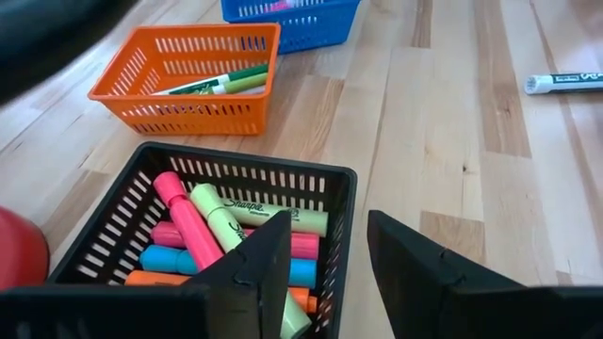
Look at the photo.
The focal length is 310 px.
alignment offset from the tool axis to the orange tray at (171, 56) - left 0.154 meters / up 0.062 meters
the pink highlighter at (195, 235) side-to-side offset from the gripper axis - left 0.079 meters
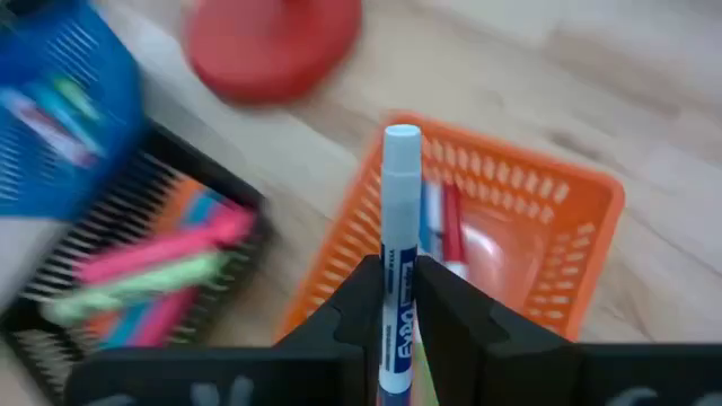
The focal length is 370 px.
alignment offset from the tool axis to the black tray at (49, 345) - left 0.199 meters / down 0.100 meters
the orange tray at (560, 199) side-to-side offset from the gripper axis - right 0.088 meters
